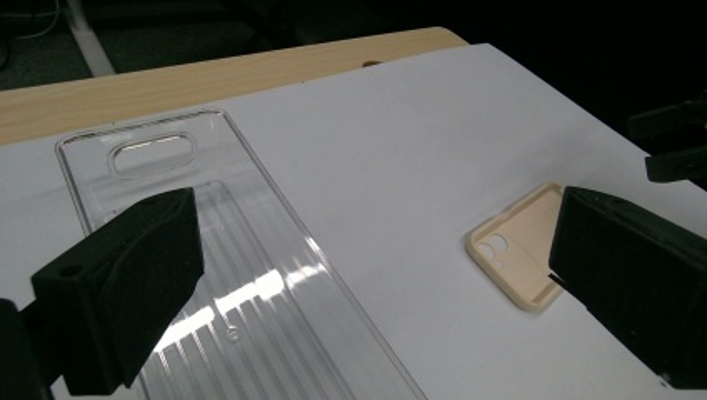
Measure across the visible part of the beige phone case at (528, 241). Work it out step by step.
Real span ≈ 8.7 cm
Edges: (507, 209), (561, 289)
Span in pixels = √((561 - 507)² + (289 - 209)²) = 97 px
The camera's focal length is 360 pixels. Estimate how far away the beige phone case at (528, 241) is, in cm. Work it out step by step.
Distance from the camera = focal length · real span / span in pixels = 360 · 8.7 / 97 = 32.3 cm
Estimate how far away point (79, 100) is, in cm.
34.7
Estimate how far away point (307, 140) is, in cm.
36.2
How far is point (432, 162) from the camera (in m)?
0.388
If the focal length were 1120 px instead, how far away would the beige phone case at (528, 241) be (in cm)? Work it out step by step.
Distance from the camera = focal length · real span / span in pixels = 1120 · 8.7 / 97 = 100.5 cm
